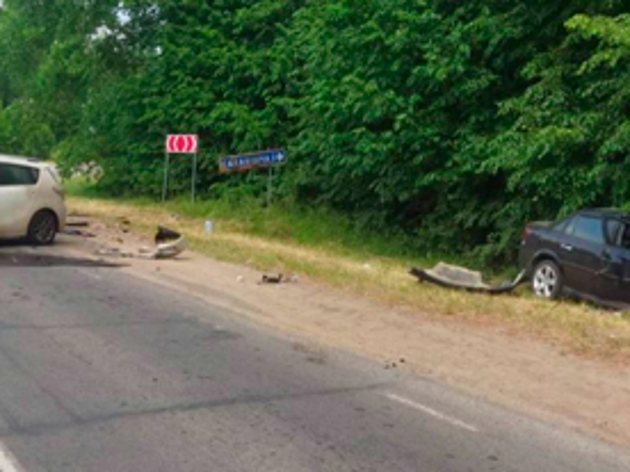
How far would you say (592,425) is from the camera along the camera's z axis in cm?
715

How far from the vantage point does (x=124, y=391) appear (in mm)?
7442

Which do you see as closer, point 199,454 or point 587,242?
point 199,454

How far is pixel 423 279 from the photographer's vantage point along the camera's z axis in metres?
14.9

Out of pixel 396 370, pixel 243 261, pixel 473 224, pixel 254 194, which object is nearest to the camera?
pixel 396 370

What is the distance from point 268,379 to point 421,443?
2095 millimetres

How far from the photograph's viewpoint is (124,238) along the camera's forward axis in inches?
796

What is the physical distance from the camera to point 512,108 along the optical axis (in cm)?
1772

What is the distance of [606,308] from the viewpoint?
13.3 m

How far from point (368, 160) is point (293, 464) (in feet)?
50.5

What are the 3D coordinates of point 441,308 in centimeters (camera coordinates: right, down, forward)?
(169, 98, 1229)

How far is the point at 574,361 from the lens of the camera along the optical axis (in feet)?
31.0

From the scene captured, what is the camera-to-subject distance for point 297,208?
2496 cm

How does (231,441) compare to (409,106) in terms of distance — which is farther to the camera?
(409,106)

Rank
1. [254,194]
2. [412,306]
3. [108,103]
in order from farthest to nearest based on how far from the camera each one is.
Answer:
[108,103], [254,194], [412,306]

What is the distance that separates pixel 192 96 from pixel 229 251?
12846mm

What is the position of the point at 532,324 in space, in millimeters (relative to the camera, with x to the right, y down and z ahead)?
(2650, 1090, 11243)

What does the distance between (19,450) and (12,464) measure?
0.27m

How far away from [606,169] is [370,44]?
716 cm

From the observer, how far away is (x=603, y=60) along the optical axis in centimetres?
1526

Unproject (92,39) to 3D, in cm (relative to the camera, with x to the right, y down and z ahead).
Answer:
(-766, -673, 3161)

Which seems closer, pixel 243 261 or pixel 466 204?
pixel 243 261

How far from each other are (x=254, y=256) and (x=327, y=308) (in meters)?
5.33
